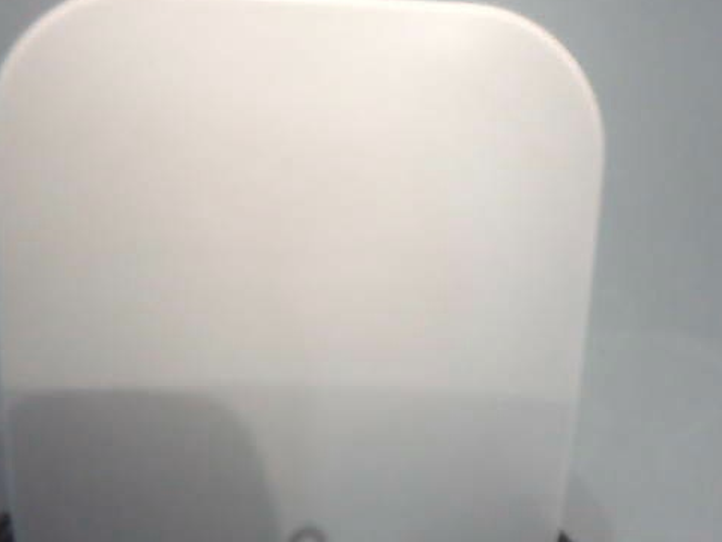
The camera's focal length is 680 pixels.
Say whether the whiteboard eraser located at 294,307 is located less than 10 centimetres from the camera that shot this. Yes
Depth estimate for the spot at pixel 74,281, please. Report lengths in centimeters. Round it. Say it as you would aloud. Seven centimetres
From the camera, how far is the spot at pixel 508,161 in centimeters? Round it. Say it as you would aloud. Seven centimetres
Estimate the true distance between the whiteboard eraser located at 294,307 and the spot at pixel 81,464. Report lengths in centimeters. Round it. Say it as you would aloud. Three centimetres
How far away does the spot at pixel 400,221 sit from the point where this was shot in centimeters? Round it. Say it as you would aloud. Seven centimetres
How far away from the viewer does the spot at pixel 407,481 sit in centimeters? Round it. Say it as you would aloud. Seven centimetres
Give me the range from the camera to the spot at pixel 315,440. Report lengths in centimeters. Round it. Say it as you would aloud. Seven centimetres
